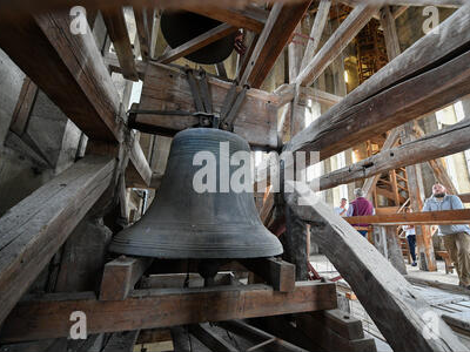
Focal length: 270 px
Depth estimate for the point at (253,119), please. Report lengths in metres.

It's about 3.765 m away.

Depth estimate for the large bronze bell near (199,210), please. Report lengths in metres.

It's about 2.700 m away.

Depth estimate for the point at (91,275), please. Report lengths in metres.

It's about 2.885 m away.

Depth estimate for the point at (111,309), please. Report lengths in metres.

It's about 2.033 m away.

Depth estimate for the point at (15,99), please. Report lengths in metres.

It's about 3.126 m away.

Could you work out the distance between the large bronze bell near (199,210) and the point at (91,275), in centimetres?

It's about 138.3 cm.

